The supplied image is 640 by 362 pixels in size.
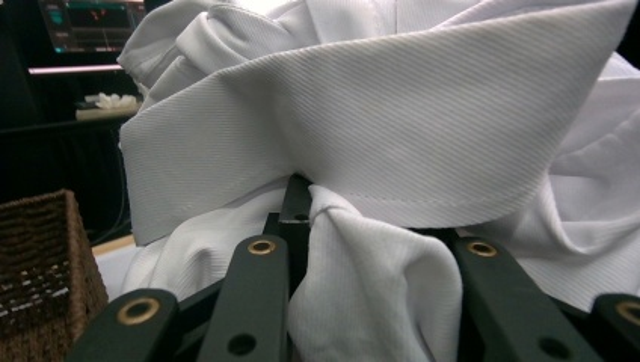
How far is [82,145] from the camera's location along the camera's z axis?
1427mm

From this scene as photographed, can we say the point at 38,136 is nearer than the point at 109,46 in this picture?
Yes

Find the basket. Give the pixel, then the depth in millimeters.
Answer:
(46,257), 338 millimeters

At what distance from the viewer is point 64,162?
140.8 cm

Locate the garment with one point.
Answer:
(378,151)

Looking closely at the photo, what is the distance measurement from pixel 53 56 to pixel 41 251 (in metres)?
1.207

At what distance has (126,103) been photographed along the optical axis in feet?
3.849

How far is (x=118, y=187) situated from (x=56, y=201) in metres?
1.404

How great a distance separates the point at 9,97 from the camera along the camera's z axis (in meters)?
1.158

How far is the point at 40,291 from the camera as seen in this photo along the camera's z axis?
0.342 metres

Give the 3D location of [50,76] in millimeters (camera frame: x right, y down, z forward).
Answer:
(-1016, -397, 1224)

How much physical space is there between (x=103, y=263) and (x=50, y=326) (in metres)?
0.108

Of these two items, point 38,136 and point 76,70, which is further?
point 76,70

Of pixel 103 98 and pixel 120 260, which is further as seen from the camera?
pixel 103 98

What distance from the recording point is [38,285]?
1.117 ft

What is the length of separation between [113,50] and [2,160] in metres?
0.591

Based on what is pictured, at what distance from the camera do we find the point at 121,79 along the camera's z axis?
1336 millimetres

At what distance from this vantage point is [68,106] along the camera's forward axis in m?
1.275

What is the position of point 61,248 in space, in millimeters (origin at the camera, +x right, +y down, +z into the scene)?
(-275, 71, 344)
